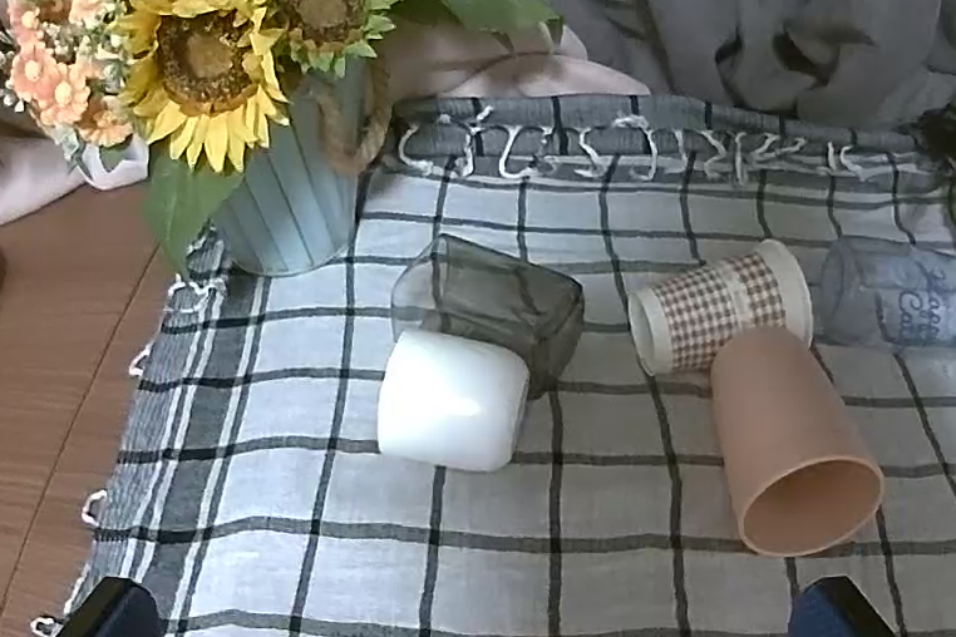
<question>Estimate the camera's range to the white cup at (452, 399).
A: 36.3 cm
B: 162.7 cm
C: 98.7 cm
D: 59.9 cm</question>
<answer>A: 36.3 cm</answer>
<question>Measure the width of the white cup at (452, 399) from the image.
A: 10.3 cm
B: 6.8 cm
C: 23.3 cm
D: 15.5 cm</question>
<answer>B: 6.8 cm</answer>
